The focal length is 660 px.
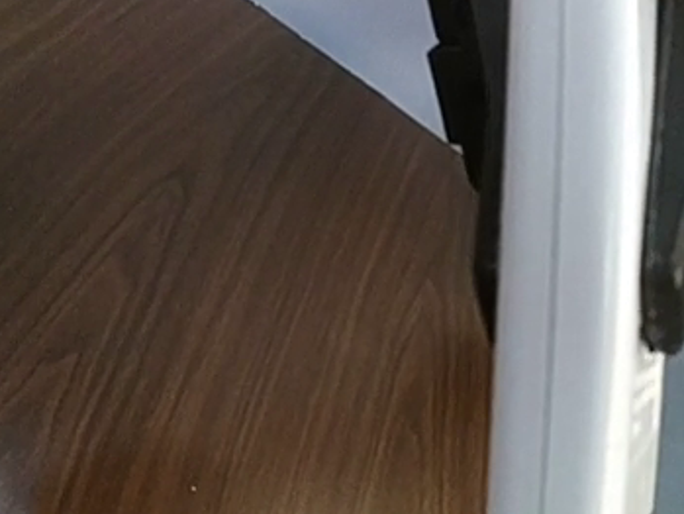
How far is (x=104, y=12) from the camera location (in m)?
0.45

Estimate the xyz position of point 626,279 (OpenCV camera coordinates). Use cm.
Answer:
(3.1, 0.3, 6.8)

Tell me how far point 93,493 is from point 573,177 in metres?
0.26

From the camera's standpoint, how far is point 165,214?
0.38 meters

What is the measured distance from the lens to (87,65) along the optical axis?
40.9 cm

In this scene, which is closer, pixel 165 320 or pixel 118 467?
pixel 118 467

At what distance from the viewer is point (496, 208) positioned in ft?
0.28

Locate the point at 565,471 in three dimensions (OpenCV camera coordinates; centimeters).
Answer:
(2.4, 2.4, 6.6)

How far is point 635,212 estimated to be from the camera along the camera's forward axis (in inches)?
2.75

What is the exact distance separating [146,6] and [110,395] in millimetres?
320

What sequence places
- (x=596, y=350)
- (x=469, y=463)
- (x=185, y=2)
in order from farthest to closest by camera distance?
(x=185, y=2) > (x=469, y=463) > (x=596, y=350)

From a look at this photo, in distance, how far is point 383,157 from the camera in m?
0.55

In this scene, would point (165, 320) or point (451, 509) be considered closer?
point (165, 320)

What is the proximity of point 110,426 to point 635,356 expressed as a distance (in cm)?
26.2

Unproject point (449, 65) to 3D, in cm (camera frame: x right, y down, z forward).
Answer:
(2.5, -4.6, 15.2)

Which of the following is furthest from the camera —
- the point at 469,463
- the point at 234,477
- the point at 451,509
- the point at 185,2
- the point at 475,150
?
the point at 185,2

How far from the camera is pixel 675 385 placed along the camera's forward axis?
0.59 m

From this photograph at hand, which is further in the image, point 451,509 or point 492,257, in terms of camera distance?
point 451,509

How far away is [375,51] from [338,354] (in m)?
0.35

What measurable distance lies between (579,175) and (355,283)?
36.5 centimetres

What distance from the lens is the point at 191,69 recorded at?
468mm

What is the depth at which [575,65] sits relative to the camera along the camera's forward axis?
71 mm

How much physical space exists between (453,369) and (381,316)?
62mm
